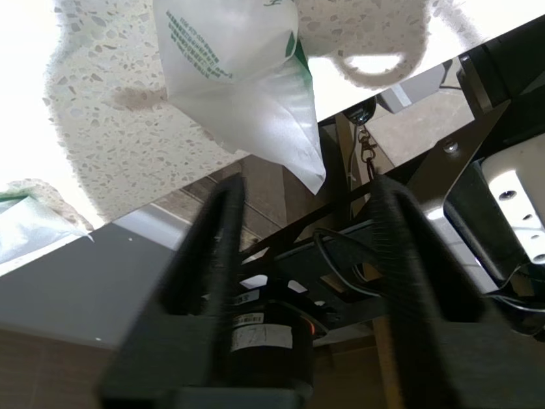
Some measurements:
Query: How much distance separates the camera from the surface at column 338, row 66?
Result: 17.2cm
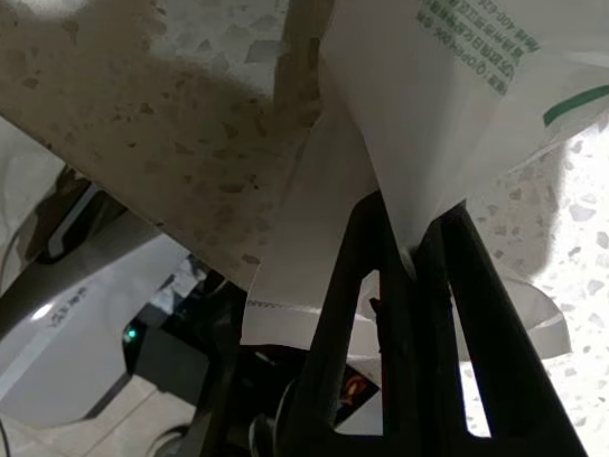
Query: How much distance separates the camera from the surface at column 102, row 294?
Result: 94.0cm
